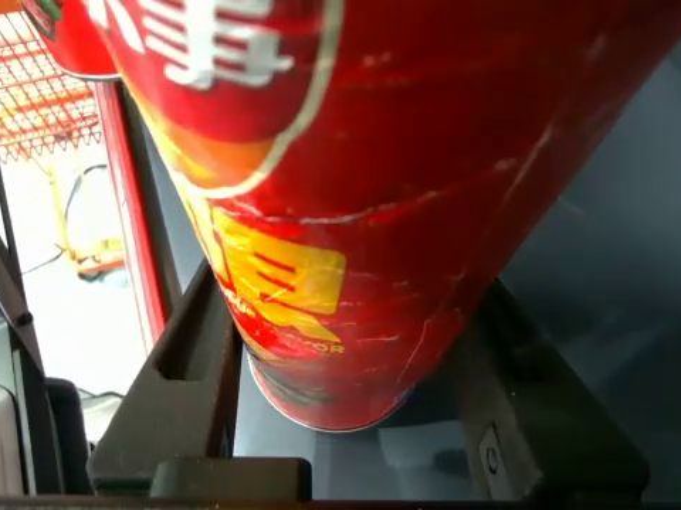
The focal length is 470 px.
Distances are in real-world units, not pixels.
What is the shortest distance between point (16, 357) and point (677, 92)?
0.44m

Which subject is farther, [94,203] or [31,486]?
[94,203]

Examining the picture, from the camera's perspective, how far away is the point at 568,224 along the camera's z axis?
226 mm

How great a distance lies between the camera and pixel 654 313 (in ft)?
0.68

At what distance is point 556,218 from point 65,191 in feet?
4.37

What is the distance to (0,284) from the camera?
1.065 feet

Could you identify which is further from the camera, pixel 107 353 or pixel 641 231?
pixel 107 353

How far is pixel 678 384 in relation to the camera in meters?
0.19

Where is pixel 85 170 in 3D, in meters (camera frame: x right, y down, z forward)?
(-0.713, -0.236, 1.250)

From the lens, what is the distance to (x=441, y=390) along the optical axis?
185 millimetres

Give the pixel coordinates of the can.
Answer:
(369, 213)

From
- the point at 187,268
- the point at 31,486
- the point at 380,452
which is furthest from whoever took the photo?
the point at 31,486

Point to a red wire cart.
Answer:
(26, 85)

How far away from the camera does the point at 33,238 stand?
46.21 inches

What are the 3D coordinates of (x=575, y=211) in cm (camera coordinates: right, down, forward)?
(11.2, -2.1, 22.9)

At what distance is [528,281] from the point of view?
0.21 m

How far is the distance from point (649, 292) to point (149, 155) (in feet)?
0.82

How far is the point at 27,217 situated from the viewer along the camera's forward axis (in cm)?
119.4

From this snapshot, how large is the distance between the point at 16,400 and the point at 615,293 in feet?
1.16
